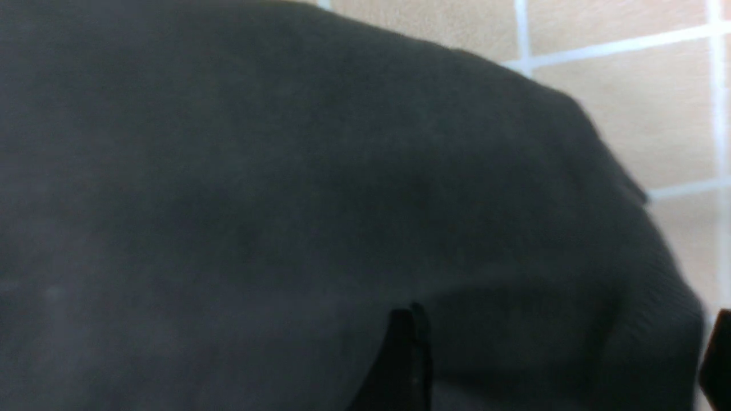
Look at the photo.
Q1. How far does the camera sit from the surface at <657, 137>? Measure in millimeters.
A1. 148 millimeters

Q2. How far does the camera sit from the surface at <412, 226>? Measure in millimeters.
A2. 150 millimeters

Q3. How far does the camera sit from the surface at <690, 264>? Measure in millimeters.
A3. 158 millimeters

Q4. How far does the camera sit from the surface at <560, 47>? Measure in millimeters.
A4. 142 millimeters

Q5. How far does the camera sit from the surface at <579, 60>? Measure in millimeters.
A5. 142 millimeters

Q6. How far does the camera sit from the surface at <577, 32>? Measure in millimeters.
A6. 140 millimeters

